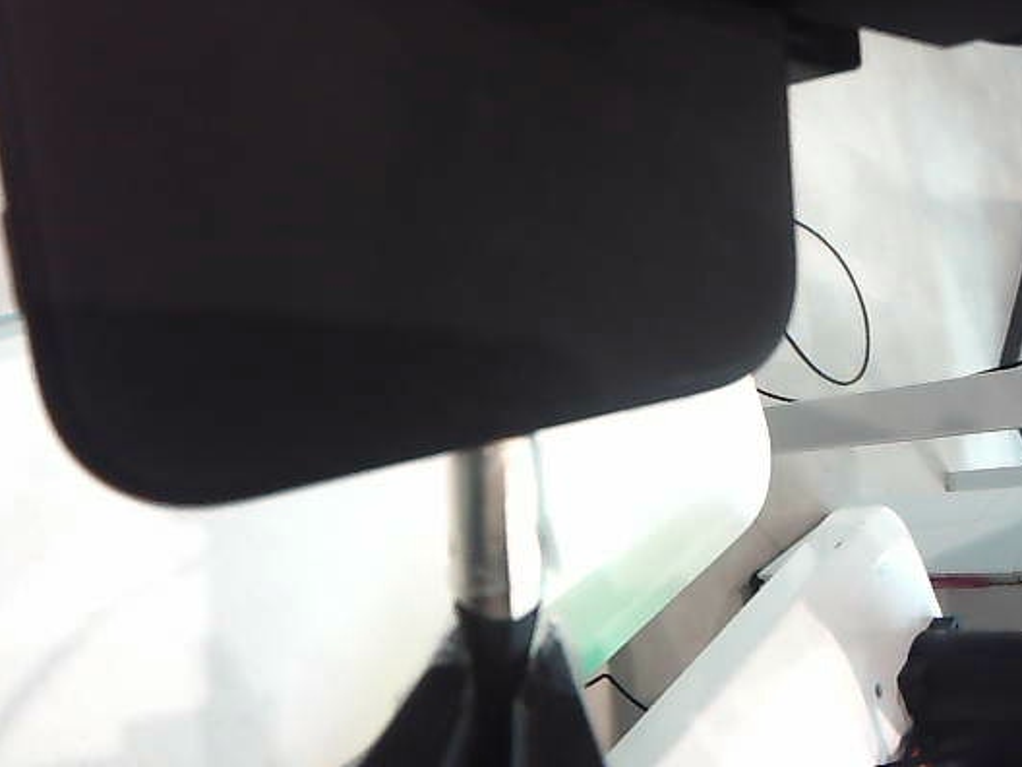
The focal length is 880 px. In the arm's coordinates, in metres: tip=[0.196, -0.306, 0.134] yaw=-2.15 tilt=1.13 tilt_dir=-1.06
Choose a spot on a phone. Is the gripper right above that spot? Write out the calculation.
Phone: pixel (399, 167)
Going straight down, the gripper lands at: (19, 671)
Offset right in the image ≈ -0.029 m (as if seen from straight overhead; perspective puts the point's pixel right of the landing spot)
Offset up in the image ≈ 0.041 m
Image right, in the arm's axes = (cos(yaw), sin(yaw)) = (cos(-2.15), sin(-2.15)) = (-0.547, -0.837)
Image up, in the arm's axes = (-sin(yaw), cos(yaw)) = (0.837, -0.547)
Move = offset right × image right + offset up × image up = -0.029 × (-0.547, -0.837) + 0.041 × (0.837, -0.547) = (0.050, 0.002) m
New position = tip + move = (0.196, -0.306) + (0.050, 0.002) = (0.246, -0.304) m
Distance to move = √(0.050² + 0.002²) = 0.050 m
Lined up (within 0.02 m)? 0.050 ≥ 0.02, so no
